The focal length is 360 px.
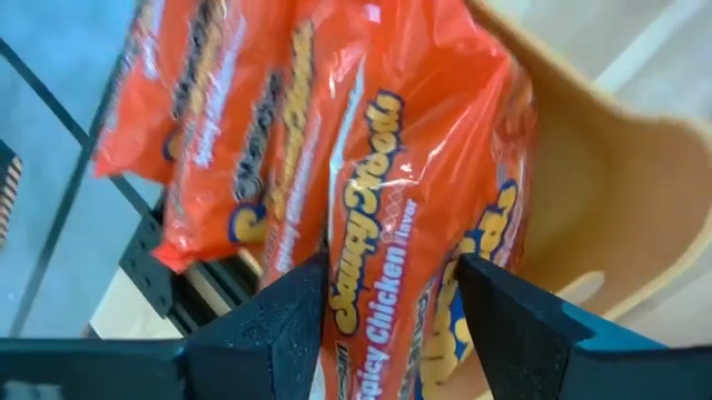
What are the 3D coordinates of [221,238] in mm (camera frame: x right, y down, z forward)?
(-51, 13, 134)

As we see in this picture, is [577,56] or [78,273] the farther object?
[78,273]

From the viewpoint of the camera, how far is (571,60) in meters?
0.17

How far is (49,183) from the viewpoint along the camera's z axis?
1465mm

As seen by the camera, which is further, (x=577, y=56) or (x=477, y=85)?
(x=577, y=56)

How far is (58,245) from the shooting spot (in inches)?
58.82

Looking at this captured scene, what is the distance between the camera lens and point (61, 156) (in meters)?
1.41

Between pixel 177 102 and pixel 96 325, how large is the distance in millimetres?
315

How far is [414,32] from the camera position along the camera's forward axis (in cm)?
8.5

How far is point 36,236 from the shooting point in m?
1.55

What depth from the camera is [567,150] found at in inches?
6.97

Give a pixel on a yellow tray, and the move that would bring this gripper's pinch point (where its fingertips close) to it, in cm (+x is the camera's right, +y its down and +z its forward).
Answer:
[623,201], offset (11.1, -2.0, 5.3)

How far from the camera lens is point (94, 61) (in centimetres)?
132.8

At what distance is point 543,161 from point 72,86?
1.76 m

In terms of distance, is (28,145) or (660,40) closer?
(660,40)

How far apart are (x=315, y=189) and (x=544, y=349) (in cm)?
6.6

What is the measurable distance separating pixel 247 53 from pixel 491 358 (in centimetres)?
11.4

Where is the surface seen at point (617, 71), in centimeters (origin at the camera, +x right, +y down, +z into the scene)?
(12.0, -6.1, 16.5)
